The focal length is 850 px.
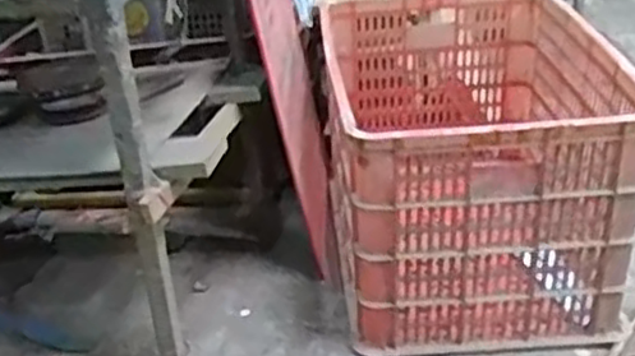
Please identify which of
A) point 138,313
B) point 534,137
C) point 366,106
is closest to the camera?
point 534,137

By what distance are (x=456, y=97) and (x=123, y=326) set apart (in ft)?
2.704

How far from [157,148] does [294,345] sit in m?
0.405

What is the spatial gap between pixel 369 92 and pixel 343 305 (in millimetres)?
533

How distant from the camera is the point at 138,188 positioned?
1.076 metres

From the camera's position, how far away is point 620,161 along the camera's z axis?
45.94 inches

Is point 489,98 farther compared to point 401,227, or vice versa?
point 489,98

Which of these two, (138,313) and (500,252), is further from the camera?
(138,313)

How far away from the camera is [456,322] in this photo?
4.243ft

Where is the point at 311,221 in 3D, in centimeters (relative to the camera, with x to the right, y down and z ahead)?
(-1.1, 7.4, 144.7)

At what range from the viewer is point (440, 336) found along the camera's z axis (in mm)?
1304

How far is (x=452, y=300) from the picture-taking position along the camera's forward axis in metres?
1.276

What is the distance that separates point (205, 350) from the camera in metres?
1.344

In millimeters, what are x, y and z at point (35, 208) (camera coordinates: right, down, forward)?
(-632, 69, 1862)

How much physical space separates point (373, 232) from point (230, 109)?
0.310 meters

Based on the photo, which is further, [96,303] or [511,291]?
[96,303]

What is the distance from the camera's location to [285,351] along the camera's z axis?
1.341 meters

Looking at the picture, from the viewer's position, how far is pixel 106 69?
39.71 inches

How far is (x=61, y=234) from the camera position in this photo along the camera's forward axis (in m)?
1.851

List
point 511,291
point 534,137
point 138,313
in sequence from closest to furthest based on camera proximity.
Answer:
point 534,137, point 511,291, point 138,313

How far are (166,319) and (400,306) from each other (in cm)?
34.9

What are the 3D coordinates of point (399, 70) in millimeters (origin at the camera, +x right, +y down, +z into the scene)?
(168, -222, 1766)

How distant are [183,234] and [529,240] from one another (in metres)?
0.698
